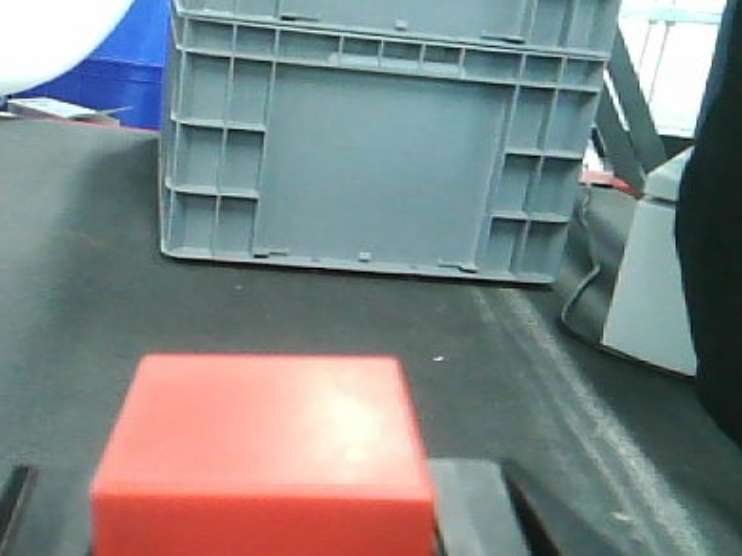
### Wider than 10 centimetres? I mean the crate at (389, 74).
yes

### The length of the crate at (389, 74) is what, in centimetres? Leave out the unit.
38.8

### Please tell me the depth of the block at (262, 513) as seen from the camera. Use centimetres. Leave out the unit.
8.6

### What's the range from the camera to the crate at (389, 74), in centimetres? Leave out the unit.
85.7

